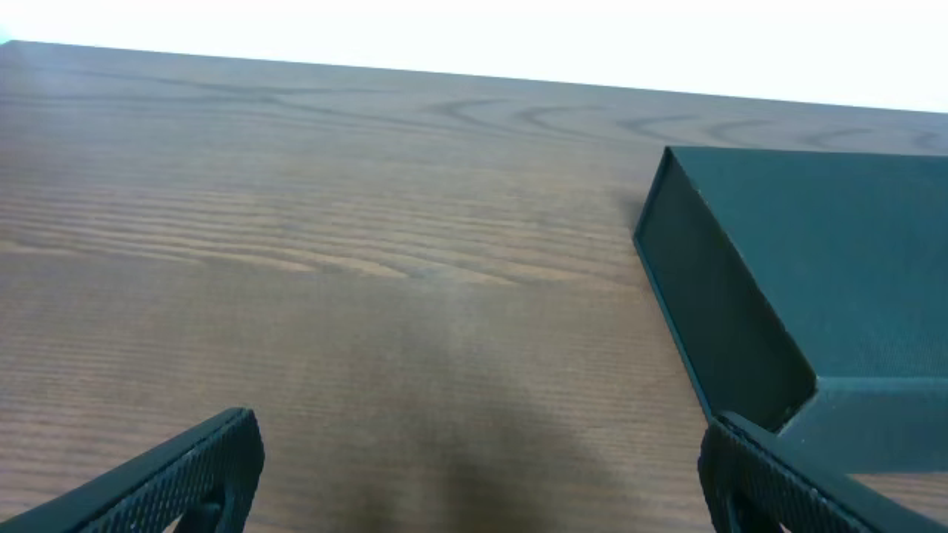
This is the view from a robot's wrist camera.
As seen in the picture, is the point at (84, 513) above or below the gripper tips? The point at (84, 513) appears below the gripper tips in the picture.
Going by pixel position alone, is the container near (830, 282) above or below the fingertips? The container near (830, 282) appears above the fingertips in the picture.
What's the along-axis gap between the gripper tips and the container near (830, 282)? 12.9 cm in the pointing direction.
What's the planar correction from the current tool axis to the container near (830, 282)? Shift 16.7 cm right and 3.3 cm down.
